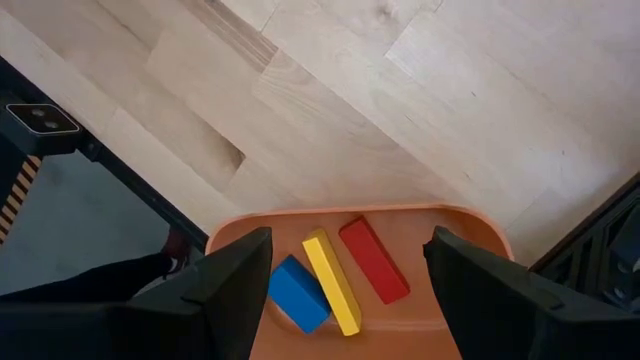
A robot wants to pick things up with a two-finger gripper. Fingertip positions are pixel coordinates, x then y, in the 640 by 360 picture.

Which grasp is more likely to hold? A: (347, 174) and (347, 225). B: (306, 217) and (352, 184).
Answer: A

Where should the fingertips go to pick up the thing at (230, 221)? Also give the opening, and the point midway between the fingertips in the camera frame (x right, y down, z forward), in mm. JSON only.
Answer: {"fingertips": [[352, 184], [352, 215]], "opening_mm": 26, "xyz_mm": [25, 15, 263]}

